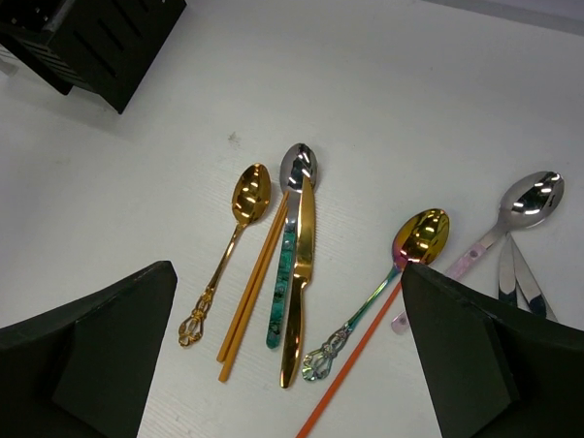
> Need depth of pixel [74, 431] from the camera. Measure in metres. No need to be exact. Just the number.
0.08
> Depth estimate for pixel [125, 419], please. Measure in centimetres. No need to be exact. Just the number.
11
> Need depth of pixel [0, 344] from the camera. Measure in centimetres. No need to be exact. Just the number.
7
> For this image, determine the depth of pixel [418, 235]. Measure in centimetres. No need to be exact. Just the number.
36
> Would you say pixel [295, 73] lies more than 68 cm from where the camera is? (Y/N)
N.
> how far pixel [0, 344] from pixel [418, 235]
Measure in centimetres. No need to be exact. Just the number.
33
